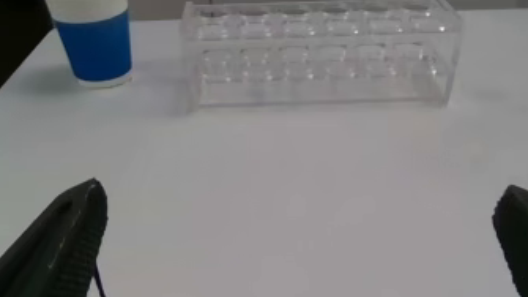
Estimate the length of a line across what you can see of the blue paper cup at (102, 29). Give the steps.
Real span ~ 6.5 cm
Opposite edges: (58, 33), (129, 28)
Span in pixels = sqrt((129 - 58)**2 + (33 - 28)**2) = 71 px
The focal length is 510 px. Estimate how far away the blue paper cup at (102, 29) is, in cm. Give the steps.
Distance from the camera = focal length * real span / span in pixels = 510 * 6.5 / 71 = 46.7 cm
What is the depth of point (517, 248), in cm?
10.9
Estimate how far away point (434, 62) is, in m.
0.445
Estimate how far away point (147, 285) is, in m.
0.305
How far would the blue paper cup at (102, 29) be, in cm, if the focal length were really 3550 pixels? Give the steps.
Distance from the camera = focal length * real span / span in pixels = 3550 * 6.5 / 71 = 325.0 cm
